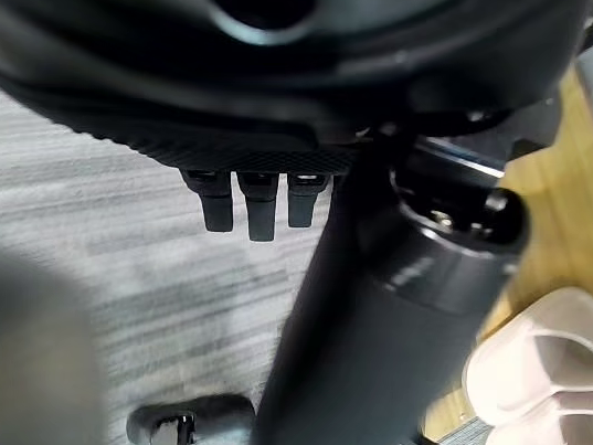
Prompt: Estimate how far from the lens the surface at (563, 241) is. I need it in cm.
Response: Depth: 39.1 centimeters.

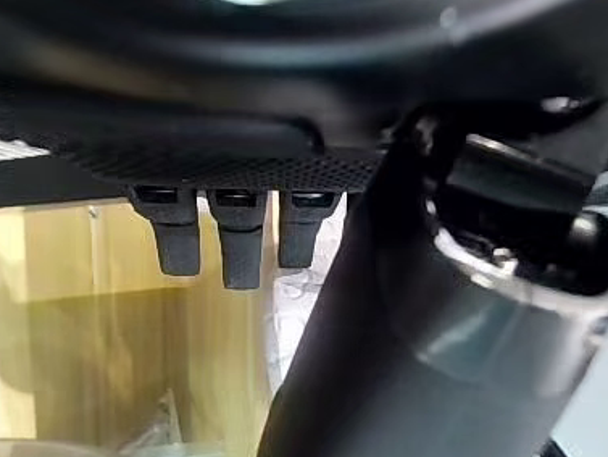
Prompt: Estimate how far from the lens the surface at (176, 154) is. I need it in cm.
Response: Depth: 7.1 centimeters.

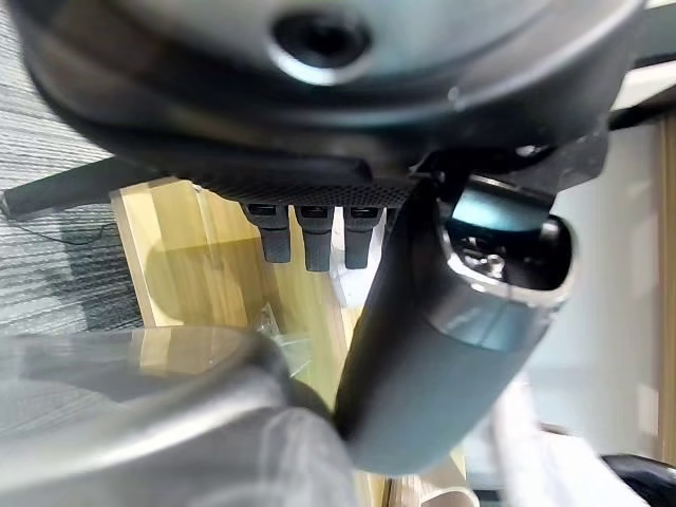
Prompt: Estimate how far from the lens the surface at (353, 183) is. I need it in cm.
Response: Depth: 7.5 centimeters.

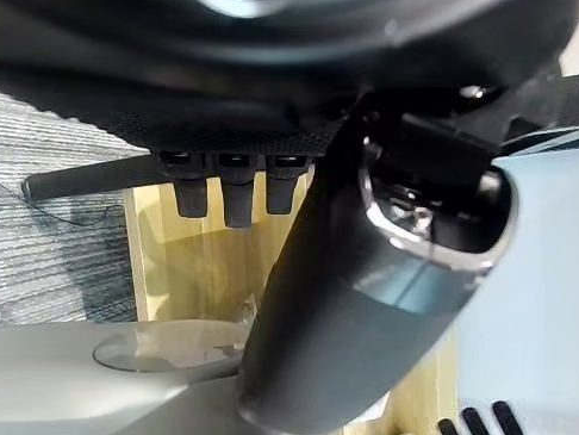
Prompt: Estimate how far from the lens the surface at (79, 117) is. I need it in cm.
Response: Depth: 6.1 centimeters.

